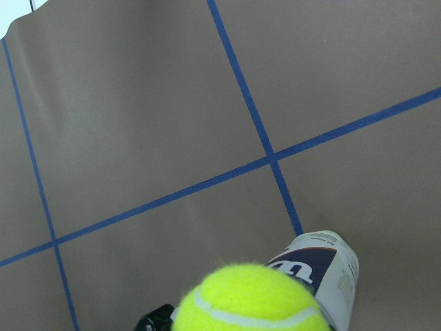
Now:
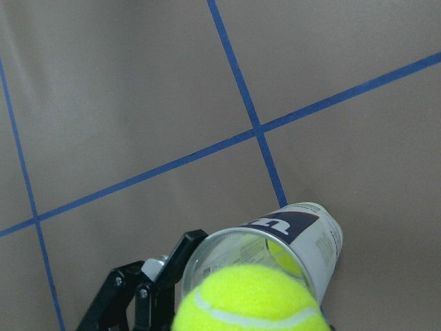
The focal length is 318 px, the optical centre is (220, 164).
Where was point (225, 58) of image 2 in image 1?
[238, 87]
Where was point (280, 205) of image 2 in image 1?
[296, 233]
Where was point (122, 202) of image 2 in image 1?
[139, 227]
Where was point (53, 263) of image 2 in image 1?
[72, 286]
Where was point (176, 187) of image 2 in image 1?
[192, 213]
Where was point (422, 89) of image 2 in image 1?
[433, 119]
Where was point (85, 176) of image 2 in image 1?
[102, 201]
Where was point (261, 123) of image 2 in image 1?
[274, 150]
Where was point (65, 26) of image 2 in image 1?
[80, 55]
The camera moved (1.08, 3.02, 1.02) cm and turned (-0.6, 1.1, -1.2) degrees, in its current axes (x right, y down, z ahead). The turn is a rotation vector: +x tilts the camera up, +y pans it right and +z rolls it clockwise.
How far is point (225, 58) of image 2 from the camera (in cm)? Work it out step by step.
Same point in image 1: (238, 87)
Lens distortion: small
Corrected for the turn = (238, 87) rotated by (0.6, -1.1, 1.2) degrees = (234, 84)
Shift in y = 84 − 58 = 26 px
Pixels from centre = 84 − 164 = -80 px
Depth = (focal length × move down − pixels from centre × move ahead) / shift = (318 × 3.02 − (-80) × 1.02) / 26 = (960.36 − (-81.6)) / 26 = 1041.96 / 26 = 40.1 cm
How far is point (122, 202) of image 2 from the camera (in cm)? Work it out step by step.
Same point in image 1: (139, 227)
Lens distortion: small
Corrected for the turn = (139, 227) rotated by (0.6, -1.1, 1.2) degrees = (131, 222)
Shift in y = 222 − 202 = 20 px
Pixels from centre = 222 − 164 = 58 px
Depth = (focal length × move down − pixels from centre × move ahead) / shift = (318 × 3.02 − 58 × 1.02) / 20 = (960.36 − 59.16) / 20 = 901.2 / 20 = 45.1 cm
